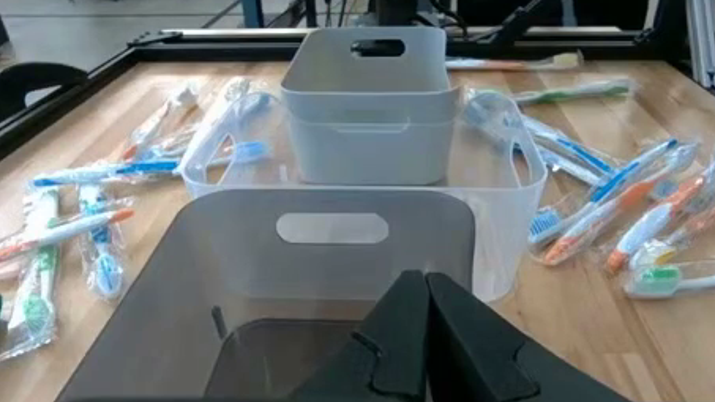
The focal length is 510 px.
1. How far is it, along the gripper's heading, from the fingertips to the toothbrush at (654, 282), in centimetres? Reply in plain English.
The approach depth from the fingertips to the toothbrush at (654, 282) is about 18.7 centimetres.
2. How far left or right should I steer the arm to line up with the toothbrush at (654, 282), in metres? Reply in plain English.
Lining my fingers up with the toothbrush at (654, 282) takes a sideways move of 0.160 metres right.
